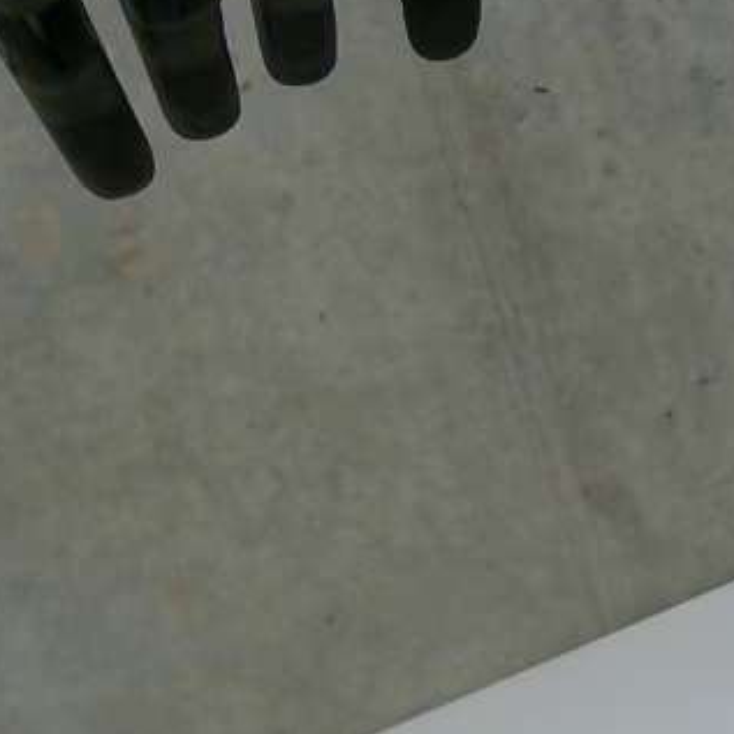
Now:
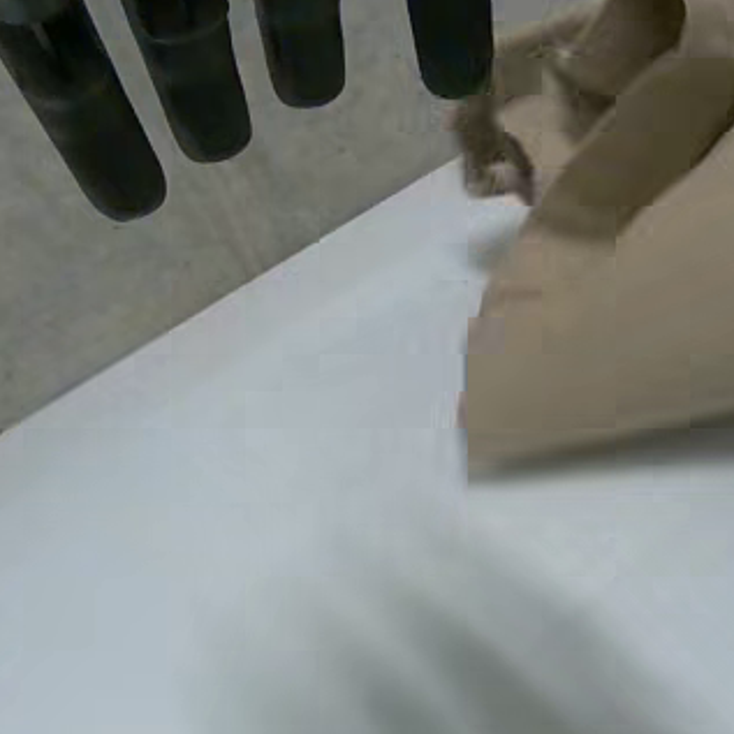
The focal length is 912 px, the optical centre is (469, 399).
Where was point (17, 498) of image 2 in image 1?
out of view
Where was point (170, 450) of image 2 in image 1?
out of view
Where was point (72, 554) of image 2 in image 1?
out of view
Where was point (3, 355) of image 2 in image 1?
[369, 672]
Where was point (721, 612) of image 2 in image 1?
out of view
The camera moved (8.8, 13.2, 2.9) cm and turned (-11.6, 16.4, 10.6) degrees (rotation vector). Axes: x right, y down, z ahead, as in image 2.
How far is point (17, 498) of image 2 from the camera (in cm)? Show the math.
Same point in image 1: out of view, so can't triangulate
Depth by eye ≈ 53.1 cm
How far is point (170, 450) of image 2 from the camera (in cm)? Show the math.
Same point in image 1: out of view, so can't triangulate
Depth by eye ≈ 49.3 cm
